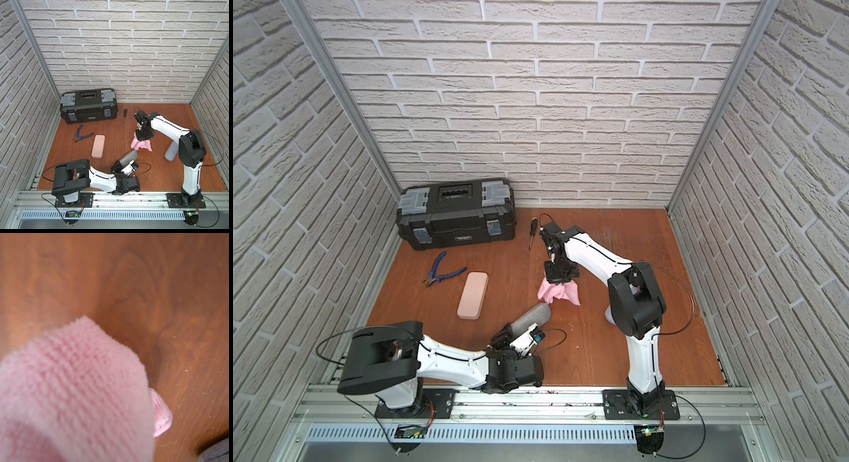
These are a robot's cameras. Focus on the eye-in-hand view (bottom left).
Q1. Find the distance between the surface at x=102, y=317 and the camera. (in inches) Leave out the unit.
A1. 4.9

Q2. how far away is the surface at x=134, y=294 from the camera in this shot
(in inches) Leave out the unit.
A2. 4.7

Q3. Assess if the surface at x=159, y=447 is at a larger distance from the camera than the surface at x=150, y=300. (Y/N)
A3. Y

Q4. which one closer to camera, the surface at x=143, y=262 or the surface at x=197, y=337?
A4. surface at x=143, y=262

